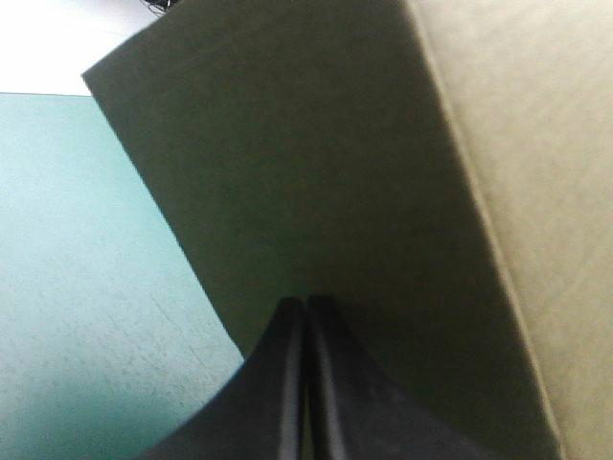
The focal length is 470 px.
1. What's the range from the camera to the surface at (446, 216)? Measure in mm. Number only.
89
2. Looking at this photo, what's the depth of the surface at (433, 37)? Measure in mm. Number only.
78
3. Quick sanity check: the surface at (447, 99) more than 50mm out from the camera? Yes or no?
Yes
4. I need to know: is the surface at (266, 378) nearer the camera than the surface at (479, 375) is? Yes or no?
Yes
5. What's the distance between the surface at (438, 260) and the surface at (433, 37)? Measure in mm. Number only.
42
